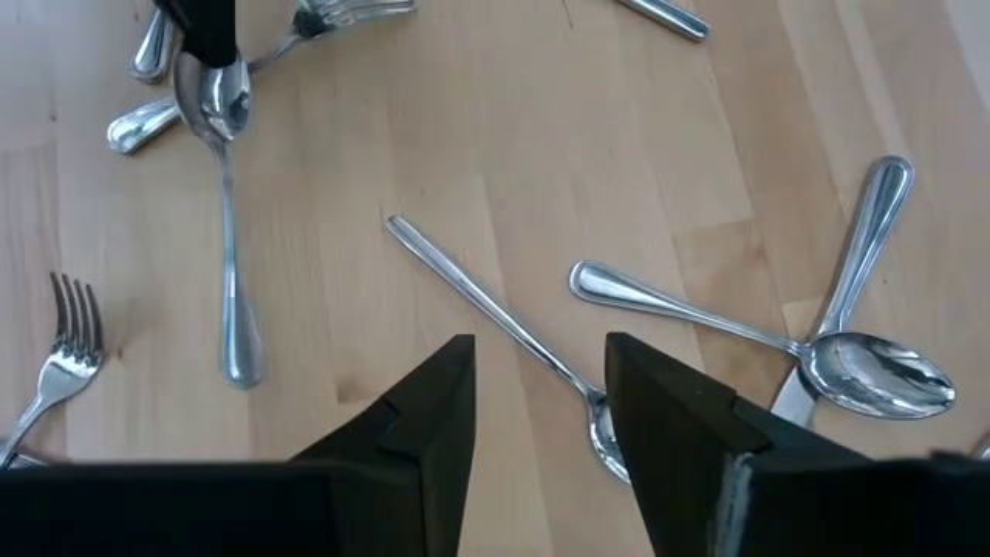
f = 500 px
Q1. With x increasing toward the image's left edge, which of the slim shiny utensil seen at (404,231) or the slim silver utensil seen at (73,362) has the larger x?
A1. the slim silver utensil

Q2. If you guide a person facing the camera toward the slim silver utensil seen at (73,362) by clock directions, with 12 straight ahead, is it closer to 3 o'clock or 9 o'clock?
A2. 3 o'clock

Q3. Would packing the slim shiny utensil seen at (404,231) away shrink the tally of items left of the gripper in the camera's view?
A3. yes

